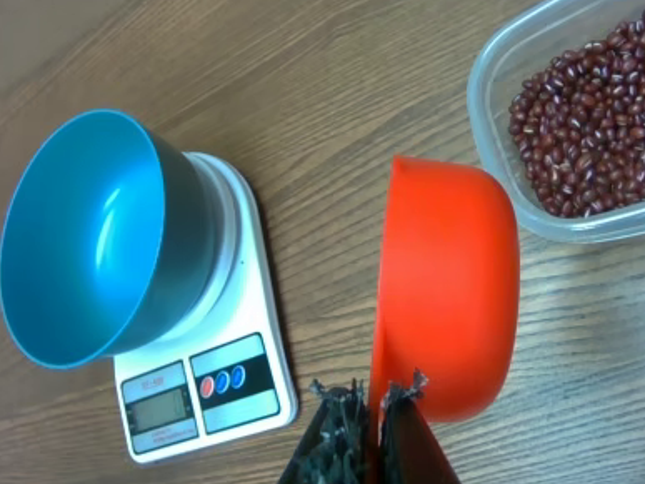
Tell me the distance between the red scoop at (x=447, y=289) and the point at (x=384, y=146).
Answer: 0.277 metres
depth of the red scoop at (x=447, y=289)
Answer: 0.100 metres
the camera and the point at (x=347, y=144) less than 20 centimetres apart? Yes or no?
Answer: no
